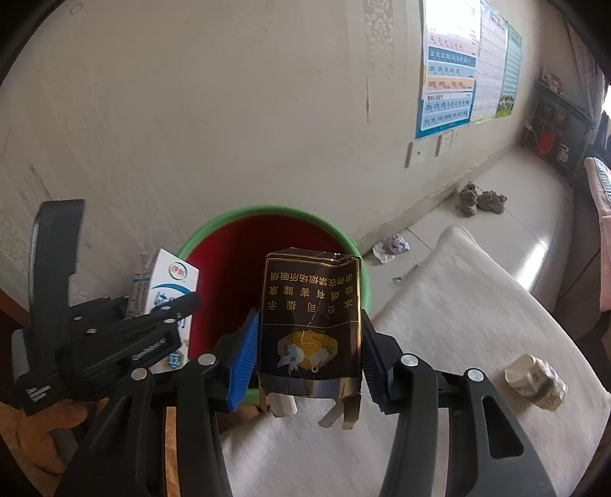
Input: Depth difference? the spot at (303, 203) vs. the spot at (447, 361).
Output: 12.4 inches
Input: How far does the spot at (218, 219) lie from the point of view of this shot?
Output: 11.9 inches
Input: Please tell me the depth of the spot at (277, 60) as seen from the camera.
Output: 10.2 inches
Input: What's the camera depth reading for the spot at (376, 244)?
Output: 32.4 inches
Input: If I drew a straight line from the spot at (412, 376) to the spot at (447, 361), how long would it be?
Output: 7.3 inches
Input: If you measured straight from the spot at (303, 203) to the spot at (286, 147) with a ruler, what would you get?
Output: 5.8 inches
